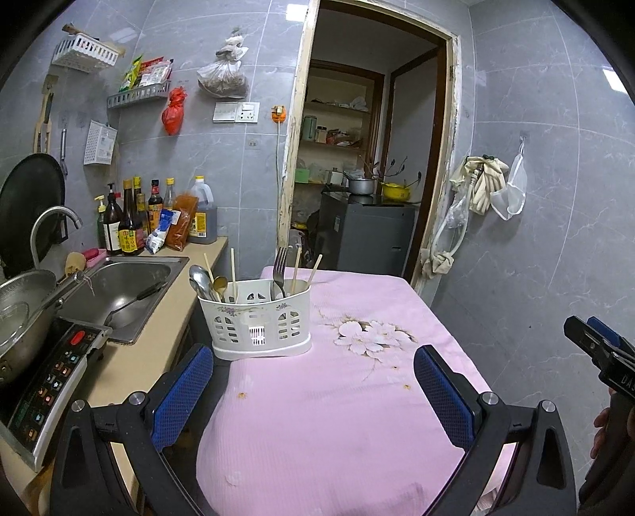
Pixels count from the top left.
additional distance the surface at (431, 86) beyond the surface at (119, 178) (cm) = 36.5
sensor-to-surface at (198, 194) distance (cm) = 75.8
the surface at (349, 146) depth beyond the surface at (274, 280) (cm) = 157.4
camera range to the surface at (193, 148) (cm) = 74.1
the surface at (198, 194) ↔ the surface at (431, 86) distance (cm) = 152.8
